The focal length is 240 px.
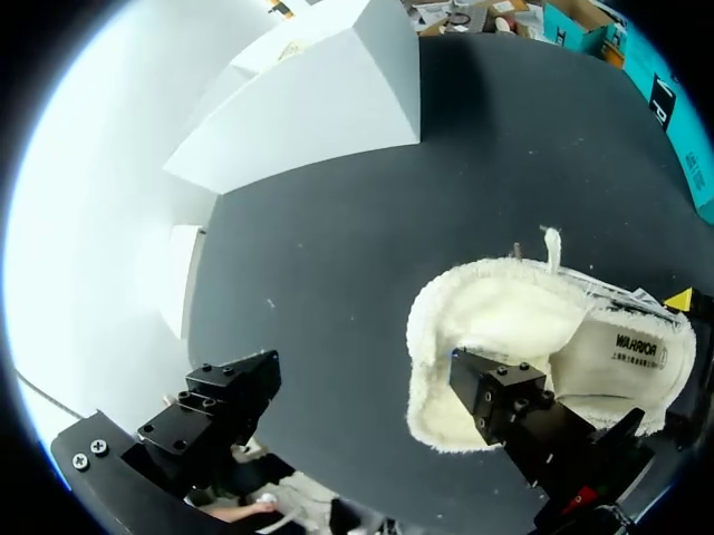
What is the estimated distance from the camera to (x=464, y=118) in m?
0.189

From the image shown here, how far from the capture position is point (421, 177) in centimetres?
20.3

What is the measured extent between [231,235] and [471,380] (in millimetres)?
380

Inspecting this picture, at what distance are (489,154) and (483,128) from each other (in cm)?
3.4

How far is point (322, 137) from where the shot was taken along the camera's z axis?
0.214 meters

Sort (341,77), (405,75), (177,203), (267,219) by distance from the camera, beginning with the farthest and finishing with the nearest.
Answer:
(177,203)
(267,219)
(405,75)
(341,77)

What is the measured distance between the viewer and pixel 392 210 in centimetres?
21.1

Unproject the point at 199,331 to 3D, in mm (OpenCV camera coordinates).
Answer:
(-315, 110, 362)

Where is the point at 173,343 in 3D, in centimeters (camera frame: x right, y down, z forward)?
(-101.3, 37.0, 91.2)

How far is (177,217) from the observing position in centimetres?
83.7

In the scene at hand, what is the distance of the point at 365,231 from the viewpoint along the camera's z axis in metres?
0.220

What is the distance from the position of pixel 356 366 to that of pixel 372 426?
2.40 inches

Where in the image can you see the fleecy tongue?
(503, 323)

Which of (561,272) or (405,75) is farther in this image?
(405,75)

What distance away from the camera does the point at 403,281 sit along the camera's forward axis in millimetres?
195

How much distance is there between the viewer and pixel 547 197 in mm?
146

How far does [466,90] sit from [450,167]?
12.0 cm

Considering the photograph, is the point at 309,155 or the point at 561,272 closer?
the point at 561,272
